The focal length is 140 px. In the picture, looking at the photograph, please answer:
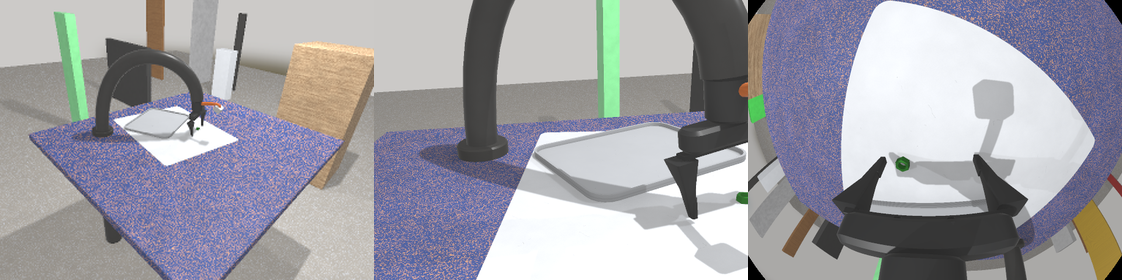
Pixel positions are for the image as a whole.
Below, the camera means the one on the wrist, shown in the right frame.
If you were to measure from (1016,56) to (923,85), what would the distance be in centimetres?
10.0

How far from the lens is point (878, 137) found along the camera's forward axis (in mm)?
156

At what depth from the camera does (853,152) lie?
0.561 feet

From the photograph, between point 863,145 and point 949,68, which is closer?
point 949,68

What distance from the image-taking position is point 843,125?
153 mm

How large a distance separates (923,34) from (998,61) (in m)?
0.076

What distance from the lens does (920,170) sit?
17.2cm

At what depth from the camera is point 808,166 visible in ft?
0.685

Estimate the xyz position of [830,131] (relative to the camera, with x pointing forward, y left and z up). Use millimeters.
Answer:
(161, 155, 12)

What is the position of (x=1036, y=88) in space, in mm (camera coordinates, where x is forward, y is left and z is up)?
(112, -110, 56)

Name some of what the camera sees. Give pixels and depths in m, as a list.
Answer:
- nut (901,166): 0.168 m

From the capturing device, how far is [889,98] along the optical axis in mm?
134

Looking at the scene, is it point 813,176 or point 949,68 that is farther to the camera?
point 813,176

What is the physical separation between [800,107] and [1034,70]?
13.10 inches

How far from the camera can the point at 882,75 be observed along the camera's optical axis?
123 millimetres

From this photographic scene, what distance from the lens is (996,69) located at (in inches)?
4.37

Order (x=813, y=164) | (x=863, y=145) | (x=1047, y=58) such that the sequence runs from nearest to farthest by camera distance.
(x=1047, y=58) → (x=863, y=145) → (x=813, y=164)

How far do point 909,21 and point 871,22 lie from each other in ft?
0.145
